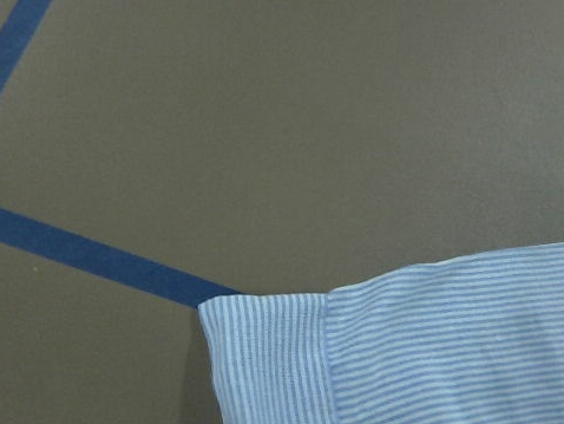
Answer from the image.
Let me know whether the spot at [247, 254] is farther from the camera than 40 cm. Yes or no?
no
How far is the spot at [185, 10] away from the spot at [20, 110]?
I get 7.0 cm.
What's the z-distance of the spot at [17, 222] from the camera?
Somewhere near 16.9 cm.
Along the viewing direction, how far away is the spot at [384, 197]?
That's 20.4 cm.
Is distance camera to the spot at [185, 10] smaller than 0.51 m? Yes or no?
yes
